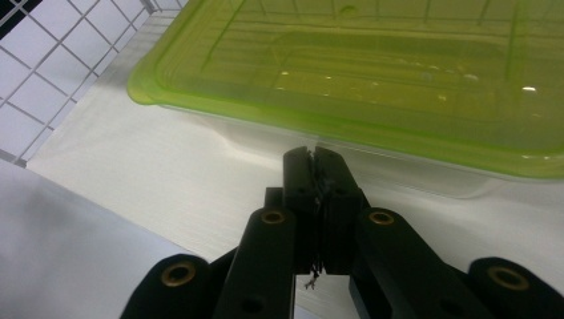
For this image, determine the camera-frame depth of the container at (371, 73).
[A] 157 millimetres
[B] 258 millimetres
A
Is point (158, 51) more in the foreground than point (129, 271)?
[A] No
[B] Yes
B
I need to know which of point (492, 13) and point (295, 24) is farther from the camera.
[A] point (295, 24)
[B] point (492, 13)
A
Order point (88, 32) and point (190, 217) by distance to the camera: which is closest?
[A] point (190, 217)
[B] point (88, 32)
A
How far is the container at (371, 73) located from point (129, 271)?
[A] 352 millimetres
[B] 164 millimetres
B
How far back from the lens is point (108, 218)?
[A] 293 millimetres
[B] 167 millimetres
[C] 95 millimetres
B
